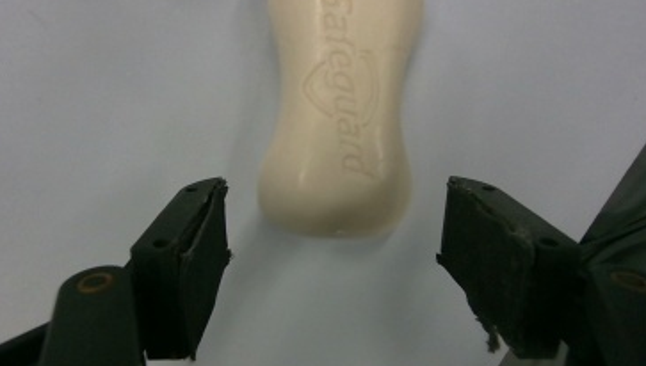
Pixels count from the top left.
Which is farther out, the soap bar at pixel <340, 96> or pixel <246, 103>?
pixel <246, 103>

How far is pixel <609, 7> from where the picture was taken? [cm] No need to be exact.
16

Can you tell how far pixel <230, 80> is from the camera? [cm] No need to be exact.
14

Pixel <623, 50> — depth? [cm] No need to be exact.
16

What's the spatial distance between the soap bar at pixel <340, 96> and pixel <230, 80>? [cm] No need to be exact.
5

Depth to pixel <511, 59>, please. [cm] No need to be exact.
15

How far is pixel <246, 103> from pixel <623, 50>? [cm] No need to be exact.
15

